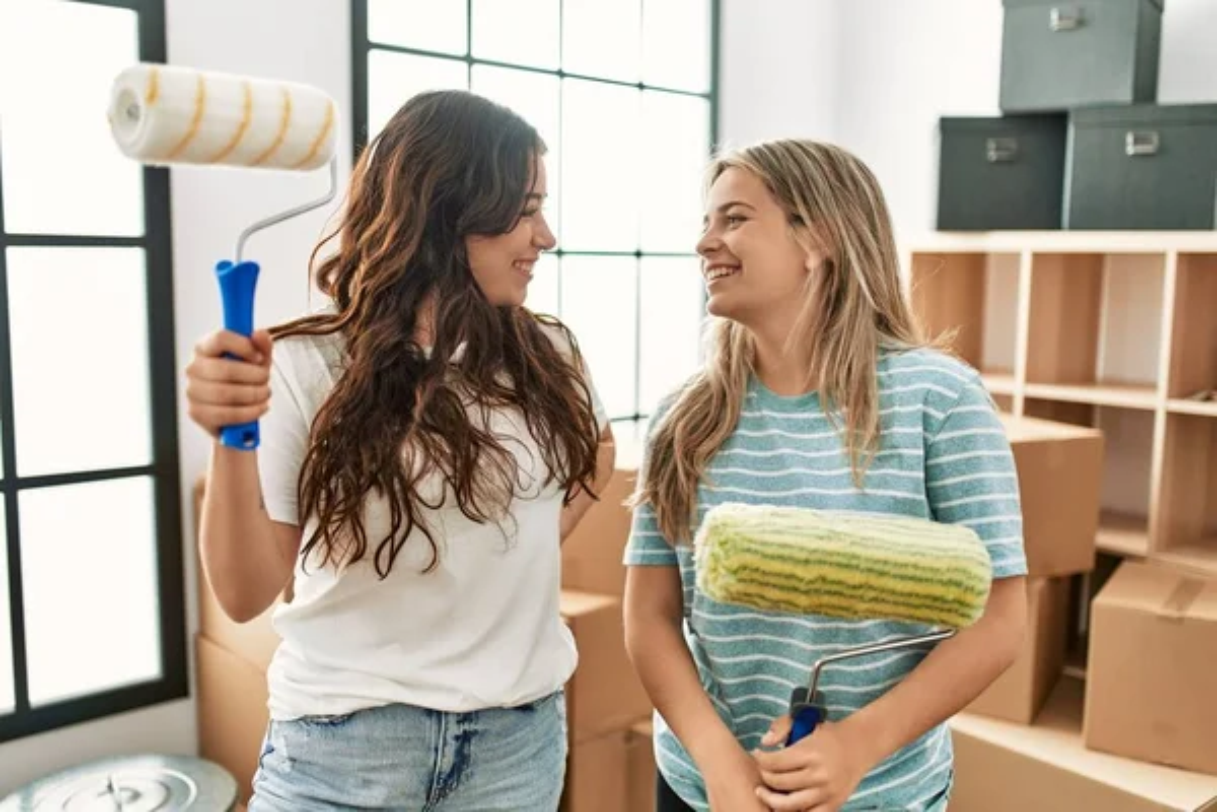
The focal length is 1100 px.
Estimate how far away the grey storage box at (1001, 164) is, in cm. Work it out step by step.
Edges: (938, 171), (1064, 171)
Actual size ~ 31.0 cm
Apparent size = 1064 - 938 = 126 px
Distance = focal length * actual size / apparent size = 1100 * 31.0 / 126 = 270.6 cm
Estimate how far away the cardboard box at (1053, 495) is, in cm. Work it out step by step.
Edges: (1048, 420), (1074, 575)
Actual size ~ 30.4 cm
Apparent size = sqrt((1074 - 1048)**2 + (575 - 420)**2) = 157 px
Distance = focal length * actual size / apparent size = 1100 * 30.4 / 157 = 213.0 cm
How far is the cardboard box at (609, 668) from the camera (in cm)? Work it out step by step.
Edges: (572, 590), (587, 739)
Actual size ~ 28.9 cm
Apparent size = sqrt((587 - 572)**2 + (739 - 590)**2) = 150 px
Distance = focal length * actual size / apparent size = 1100 * 28.9 / 150 = 211.9 cm
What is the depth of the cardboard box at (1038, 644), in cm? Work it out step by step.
Edges: (1068, 577), (998, 719)
Actual size ~ 32.4 cm
Apparent size = sqrt((1068 - 998)**2 + (719 - 577)**2) = 158 px
Distance = focal length * actual size / apparent size = 1100 * 32.4 / 158 = 225.6 cm
